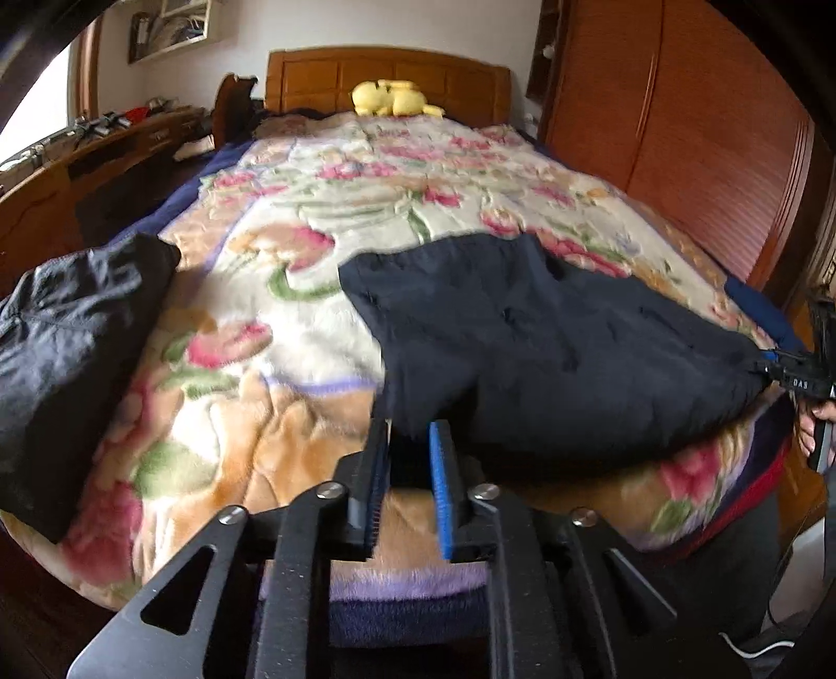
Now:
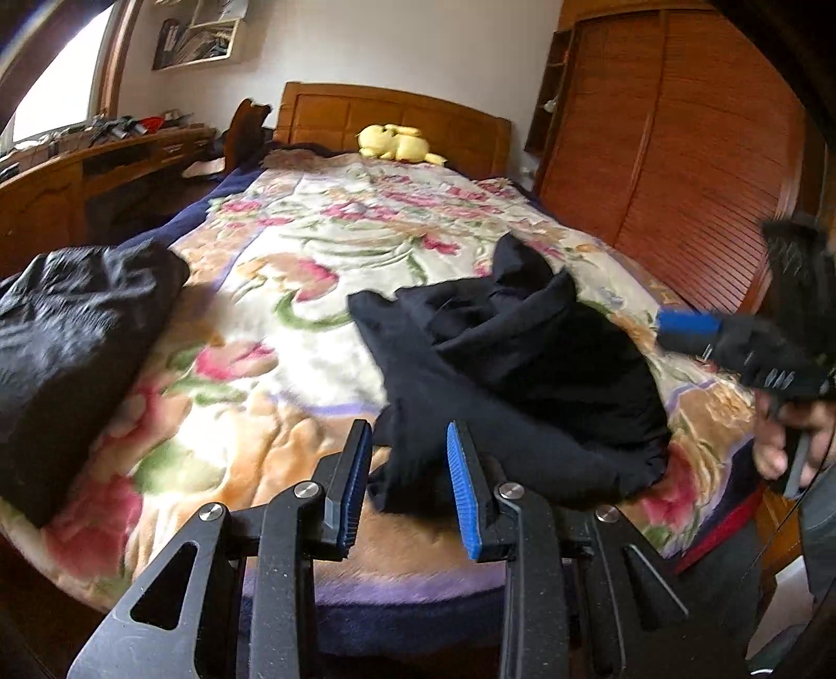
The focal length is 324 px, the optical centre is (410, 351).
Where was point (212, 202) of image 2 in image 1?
[203, 181]
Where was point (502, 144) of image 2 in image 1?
[502, 91]
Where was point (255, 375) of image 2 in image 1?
[247, 357]
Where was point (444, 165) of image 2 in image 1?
[443, 116]
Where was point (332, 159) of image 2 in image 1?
[326, 121]
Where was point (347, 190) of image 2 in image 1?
[342, 150]
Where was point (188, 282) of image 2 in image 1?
[180, 267]
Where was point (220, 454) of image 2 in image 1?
[212, 449]
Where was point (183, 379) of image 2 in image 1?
[176, 372]
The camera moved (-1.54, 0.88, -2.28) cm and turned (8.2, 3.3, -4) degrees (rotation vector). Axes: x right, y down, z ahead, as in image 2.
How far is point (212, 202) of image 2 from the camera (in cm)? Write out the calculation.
Match in image 1: (203, 181)
Lens distortion: too large to triangulate
Estimated depth ≈ 66.0 cm
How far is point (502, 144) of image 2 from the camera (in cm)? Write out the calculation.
Match in image 1: (502, 91)
Lens distortion: too large to triangulate
Estimated depth ≈ 166.0 cm
